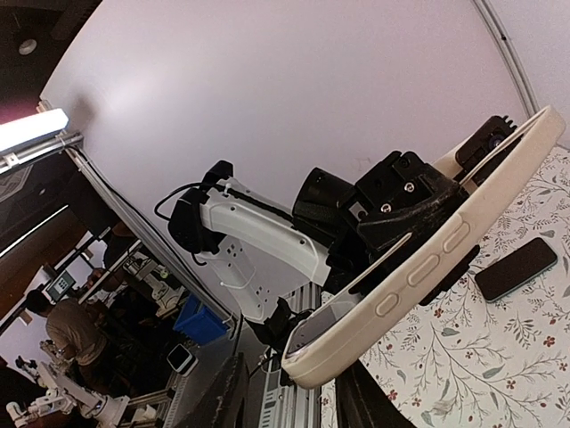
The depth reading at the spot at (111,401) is 81.0 centimetres.
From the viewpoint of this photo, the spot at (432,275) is 7.8 centimetres away.
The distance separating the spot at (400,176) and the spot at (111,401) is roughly 116.2 centimetres.
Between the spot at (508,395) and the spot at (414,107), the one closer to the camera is the spot at (508,395).
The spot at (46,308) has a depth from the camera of 218.1 centimetres.
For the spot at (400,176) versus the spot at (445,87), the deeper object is the spot at (445,87).
